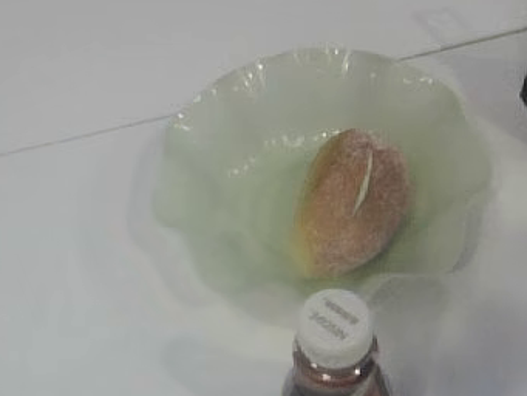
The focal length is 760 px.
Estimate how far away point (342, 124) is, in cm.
56.5
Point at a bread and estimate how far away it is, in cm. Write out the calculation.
Location: (354, 200)
Edges: (328, 276), (377, 137)
Size in pixels = sqrt((377 - 328)^2 + (276 - 137)^2) = 147 px
Real size ≈ 9.6 cm
Depth = focal length * real size / size in pixels = 760 * 9.6 / 147 = 49.6 cm
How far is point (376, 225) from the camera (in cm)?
47.5
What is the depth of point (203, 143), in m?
0.543
